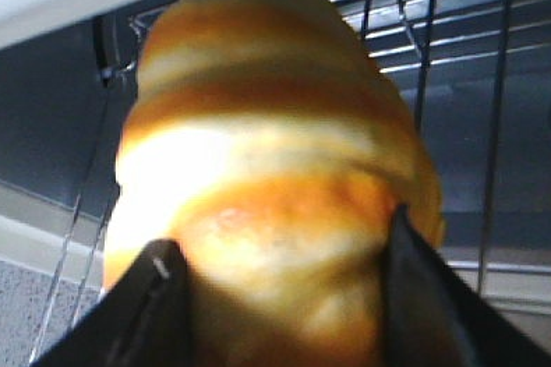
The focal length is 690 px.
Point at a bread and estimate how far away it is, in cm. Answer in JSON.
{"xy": [272, 154], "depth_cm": 10.3}
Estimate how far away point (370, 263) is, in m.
0.103
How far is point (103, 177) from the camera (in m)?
0.293
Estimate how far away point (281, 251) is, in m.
0.097
